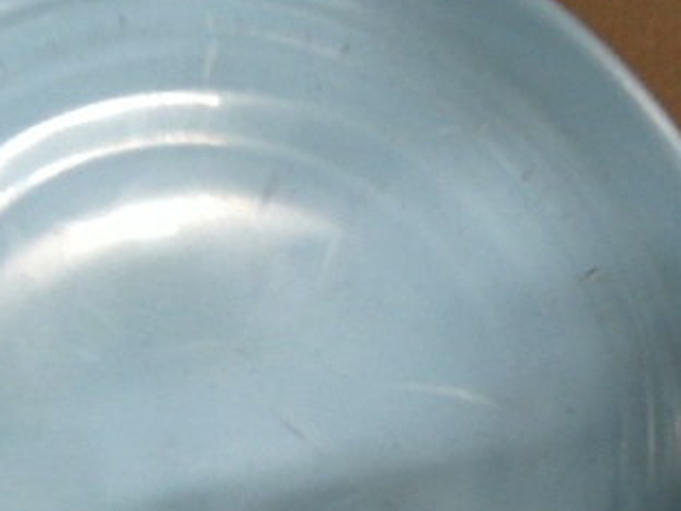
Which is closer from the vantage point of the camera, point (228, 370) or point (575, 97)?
point (575, 97)

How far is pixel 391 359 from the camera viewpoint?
0.500ft

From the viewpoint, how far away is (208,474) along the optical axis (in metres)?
0.16

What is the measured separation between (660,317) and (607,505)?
38 millimetres

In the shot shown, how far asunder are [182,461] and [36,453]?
29 mm

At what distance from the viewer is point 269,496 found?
16.0cm

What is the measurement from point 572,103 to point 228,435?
0.280 ft

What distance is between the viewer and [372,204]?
0.484 ft

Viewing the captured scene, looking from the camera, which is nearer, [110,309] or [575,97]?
[575,97]

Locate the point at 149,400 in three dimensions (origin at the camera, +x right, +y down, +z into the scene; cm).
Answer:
(-3.6, 2.7, 15.9)

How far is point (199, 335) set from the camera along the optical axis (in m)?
0.15

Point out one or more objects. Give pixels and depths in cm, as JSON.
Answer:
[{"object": "blue plate", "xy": [629, 247], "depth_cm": 13.6}]

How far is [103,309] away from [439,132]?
6.8 centimetres

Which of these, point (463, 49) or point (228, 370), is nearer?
point (463, 49)

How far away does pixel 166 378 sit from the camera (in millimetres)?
158

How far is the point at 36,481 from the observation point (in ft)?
0.54

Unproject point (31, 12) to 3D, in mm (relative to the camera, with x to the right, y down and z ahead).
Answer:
(-49, -39, 141)

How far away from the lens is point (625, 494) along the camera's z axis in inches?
5.84
